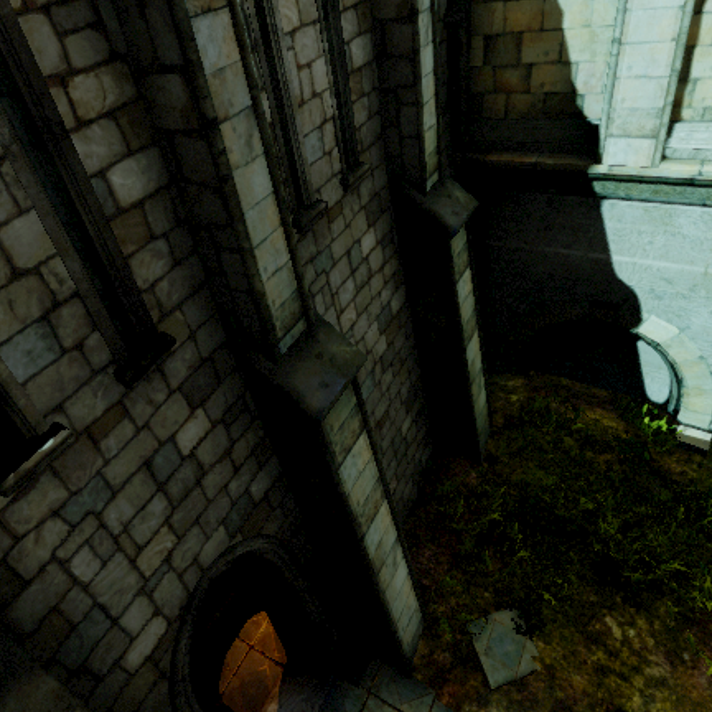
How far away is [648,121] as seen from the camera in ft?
21.9

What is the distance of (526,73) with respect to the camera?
7400 mm

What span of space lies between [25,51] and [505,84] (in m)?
6.91

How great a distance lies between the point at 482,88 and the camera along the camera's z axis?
307 inches

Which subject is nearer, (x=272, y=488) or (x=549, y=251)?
(x=272, y=488)

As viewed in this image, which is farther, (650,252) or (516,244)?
(516,244)

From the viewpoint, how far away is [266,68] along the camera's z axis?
410 cm

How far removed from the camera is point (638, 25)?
241 inches

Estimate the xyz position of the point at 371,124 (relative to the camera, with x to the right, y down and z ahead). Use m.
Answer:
(0.17, -2.69, 5.85)

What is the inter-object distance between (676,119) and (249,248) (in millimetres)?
6376

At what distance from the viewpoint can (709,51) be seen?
20.9ft

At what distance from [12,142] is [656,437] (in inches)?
396

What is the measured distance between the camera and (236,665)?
318 inches

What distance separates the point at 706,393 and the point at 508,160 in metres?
5.16

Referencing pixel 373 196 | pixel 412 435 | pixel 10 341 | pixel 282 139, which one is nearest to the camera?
pixel 10 341

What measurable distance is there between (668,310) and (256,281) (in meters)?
7.33

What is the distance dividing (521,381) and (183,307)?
8137 mm

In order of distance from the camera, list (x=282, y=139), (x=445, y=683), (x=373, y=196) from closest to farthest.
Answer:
1. (x=282, y=139)
2. (x=373, y=196)
3. (x=445, y=683)

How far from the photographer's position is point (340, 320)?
20.1ft

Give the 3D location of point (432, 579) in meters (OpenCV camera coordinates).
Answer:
(1.12, 3.30, 8.45)

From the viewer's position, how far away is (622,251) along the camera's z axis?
27.2 ft

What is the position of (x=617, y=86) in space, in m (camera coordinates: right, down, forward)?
(3.31, -3.46, 6.60)
